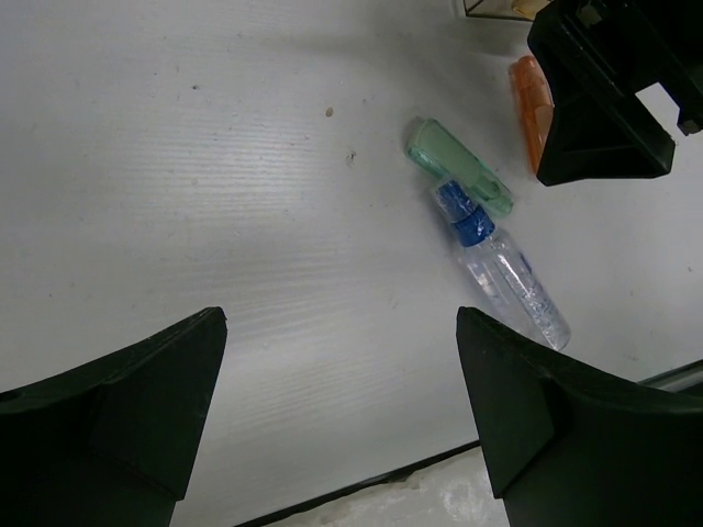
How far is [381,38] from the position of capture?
0.254 metres

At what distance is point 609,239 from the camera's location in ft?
1.112

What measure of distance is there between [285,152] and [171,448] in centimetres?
16.0

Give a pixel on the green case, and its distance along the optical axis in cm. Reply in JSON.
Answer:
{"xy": [459, 165], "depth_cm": 25.9}

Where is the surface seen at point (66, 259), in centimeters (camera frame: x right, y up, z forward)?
(-12.3, 0.4, 18.2)

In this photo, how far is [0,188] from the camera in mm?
173

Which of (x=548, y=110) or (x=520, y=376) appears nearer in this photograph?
(x=520, y=376)

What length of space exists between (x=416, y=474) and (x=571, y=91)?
0.222m

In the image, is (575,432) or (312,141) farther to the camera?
(312,141)

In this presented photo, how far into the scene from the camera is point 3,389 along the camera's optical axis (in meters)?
0.171

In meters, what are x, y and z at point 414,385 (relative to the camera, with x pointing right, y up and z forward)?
(0.036, -0.069, 0.255)

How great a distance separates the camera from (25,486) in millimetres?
62

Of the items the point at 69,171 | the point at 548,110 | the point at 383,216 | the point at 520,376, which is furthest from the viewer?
the point at 548,110

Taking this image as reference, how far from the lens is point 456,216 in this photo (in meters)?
0.251

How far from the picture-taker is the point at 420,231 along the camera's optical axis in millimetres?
261

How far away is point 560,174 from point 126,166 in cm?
24.0

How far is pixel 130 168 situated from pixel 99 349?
0.268 ft

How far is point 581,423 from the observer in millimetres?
68

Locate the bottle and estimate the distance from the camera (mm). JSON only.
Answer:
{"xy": [501, 264], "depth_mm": 253}
